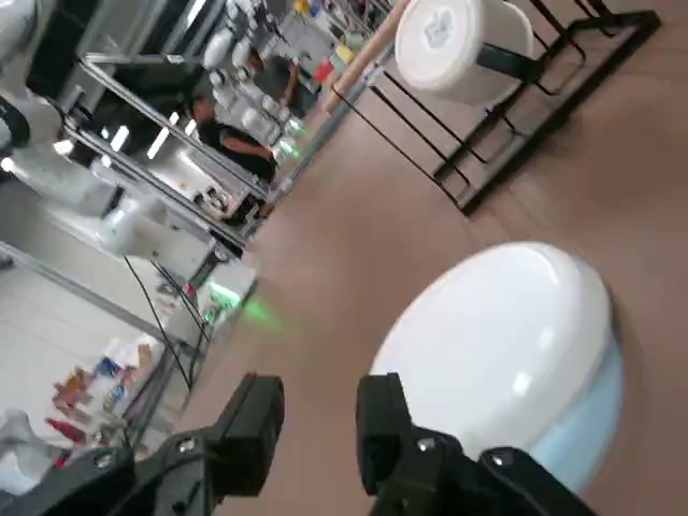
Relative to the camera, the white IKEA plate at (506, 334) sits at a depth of 23.7 centimeters.
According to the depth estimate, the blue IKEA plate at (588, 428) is 19.2 centimeters from the camera.
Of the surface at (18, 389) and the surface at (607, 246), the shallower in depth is the surface at (607, 246).
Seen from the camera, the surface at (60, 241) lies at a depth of 537.2 centimeters.
